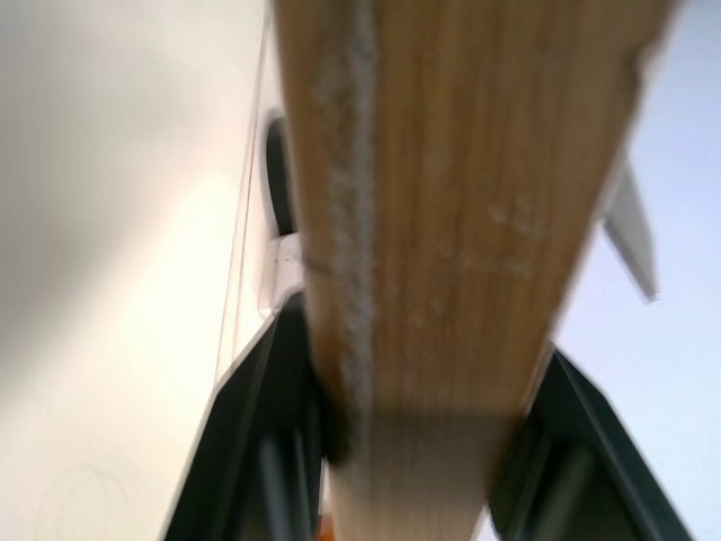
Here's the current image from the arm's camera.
Of point [386, 163] and point [493, 495], which has the smaller depth?
1) point [493, 495]
2) point [386, 163]
Answer: 2
What's the depth to point [527, 475]?
1) 6.1 cm
2) 9.1 cm
Answer: 1
Compute the depth of point [350, 496] in camera coordinates.
1) 7.4 cm
2) 11.2 cm
Answer: 1
Please tell me the depth of point [374, 437] as seen from the camera.
1) 16.1 cm
2) 25.7 cm
3) 10.1 cm
4) 6.4 cm
Answer: 4
Depth of point [500, 426] from the viewer?
1) 13.3 cm
2) 6.2 cm
Answer: 2
Depth to point [509, 494], please.
1) 13.5 cm
2) 6.6 cm
3) 3.2 cm
4) 1.6 cm
Answer: 2
